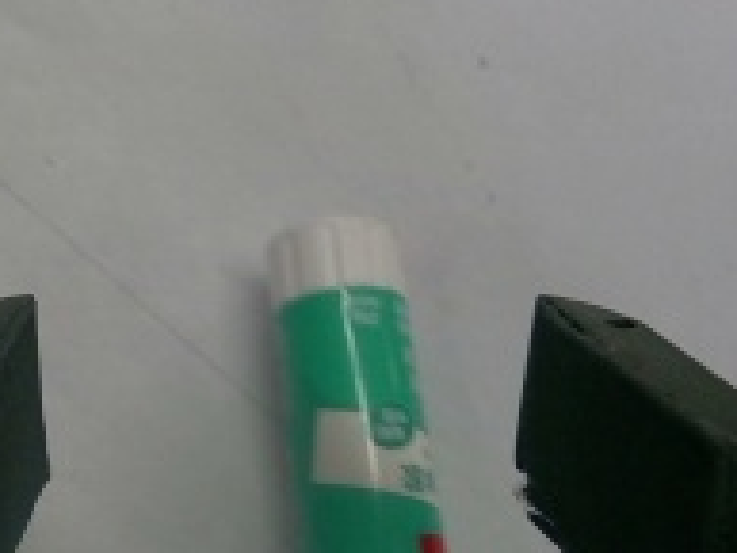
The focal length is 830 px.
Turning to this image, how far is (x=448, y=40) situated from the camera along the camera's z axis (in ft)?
0.687

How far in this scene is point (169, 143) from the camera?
18.3 centimetres

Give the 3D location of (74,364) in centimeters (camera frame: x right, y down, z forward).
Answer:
(-5.9, 1.8, 16.0)

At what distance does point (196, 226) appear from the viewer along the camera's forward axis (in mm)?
177

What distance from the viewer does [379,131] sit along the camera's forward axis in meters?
0.196

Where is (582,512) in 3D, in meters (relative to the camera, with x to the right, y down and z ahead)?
(0.022, 0.025, 0.092)

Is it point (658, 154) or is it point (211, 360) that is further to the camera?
point (658, 154)

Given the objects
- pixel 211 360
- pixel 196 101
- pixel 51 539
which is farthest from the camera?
pixel 196 101

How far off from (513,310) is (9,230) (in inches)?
4.29

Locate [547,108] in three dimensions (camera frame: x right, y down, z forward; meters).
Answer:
(0.041, -0.039, 0.207)

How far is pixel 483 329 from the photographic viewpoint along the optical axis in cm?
18.2

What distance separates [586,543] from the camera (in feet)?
0.301

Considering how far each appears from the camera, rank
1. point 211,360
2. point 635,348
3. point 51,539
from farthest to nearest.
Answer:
1. point 211,360
2. point 51,539
3. point 635,348

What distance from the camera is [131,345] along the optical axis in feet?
0.538

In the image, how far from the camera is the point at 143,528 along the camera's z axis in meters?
0.151

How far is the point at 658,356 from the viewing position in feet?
0.294

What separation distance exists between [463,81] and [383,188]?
36 mm

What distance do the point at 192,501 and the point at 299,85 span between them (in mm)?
98

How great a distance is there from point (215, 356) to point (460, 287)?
0.055 meters

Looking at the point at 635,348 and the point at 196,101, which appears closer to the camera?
the point at 635,348

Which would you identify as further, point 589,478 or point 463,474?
point 463,474

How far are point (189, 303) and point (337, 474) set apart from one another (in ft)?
0.173

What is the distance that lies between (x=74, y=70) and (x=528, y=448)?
5.44 inches
